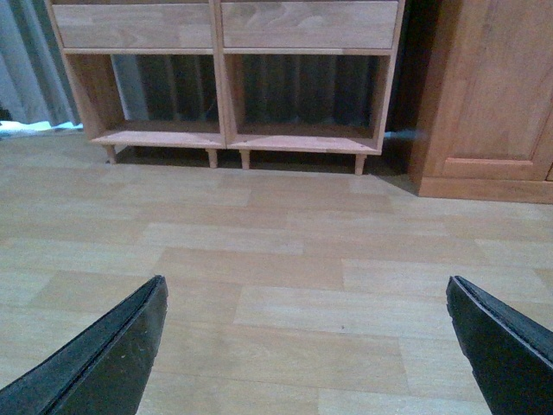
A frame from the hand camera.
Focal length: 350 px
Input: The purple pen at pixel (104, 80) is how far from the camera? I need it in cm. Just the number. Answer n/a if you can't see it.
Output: n/a
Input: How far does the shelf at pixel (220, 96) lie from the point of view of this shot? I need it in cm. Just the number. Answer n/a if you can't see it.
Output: 126.1
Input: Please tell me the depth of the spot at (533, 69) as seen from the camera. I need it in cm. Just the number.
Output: 96.8
